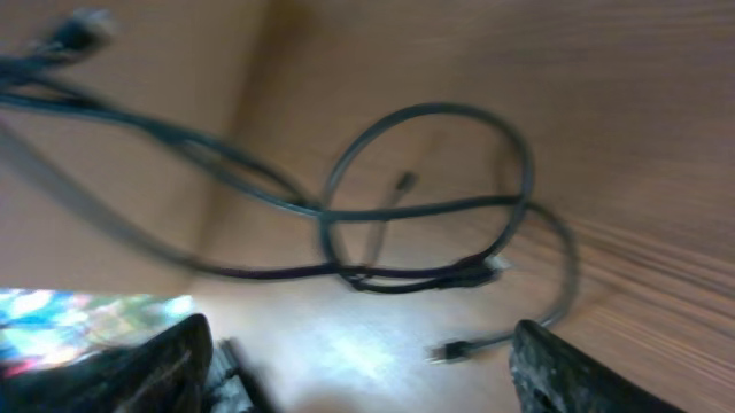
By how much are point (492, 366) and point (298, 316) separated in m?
0.291

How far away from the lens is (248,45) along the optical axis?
35.52 inches

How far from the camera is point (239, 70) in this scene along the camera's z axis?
90.3 centimetres

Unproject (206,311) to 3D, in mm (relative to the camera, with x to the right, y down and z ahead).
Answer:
(-332, 224, 778)

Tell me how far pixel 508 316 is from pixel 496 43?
0.796 feet

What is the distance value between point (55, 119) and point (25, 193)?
15.5 centimetres

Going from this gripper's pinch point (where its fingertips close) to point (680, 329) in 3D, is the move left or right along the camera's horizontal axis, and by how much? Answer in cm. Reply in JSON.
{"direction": "right", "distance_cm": 17.6}

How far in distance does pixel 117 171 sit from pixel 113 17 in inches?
12.20

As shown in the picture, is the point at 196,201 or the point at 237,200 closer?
the point at 237,200

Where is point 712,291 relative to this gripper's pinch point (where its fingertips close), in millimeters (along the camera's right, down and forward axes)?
(187, 12, 104)

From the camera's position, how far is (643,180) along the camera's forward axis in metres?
0.233

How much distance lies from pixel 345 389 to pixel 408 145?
27.5 centimetres

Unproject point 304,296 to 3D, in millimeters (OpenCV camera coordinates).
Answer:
(-80, 123, 501)

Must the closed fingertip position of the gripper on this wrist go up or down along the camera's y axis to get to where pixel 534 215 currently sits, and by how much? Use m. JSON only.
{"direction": "up", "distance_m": 0.027}

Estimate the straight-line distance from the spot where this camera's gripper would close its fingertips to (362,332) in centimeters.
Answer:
32.3

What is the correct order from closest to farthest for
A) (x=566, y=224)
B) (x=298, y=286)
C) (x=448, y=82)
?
(x=566, y=224)
(x=448, y=82)
(x=298, y=286)

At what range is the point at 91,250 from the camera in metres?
0.810

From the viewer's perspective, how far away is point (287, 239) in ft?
1.871

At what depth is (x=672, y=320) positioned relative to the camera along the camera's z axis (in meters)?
0.208

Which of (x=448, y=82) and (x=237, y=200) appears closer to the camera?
(x=448, y=82)

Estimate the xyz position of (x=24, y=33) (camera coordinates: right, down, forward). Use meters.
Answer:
(-0.598, -0.301, 0.652)

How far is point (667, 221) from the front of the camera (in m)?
0.219

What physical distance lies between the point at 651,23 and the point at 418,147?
0.208m

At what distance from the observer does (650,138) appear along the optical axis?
9.23 inches

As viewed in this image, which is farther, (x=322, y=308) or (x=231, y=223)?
(x=231, y=223)

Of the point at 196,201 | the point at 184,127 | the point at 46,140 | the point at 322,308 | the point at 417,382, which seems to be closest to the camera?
the point at 417,382

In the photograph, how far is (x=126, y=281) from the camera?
0.871m
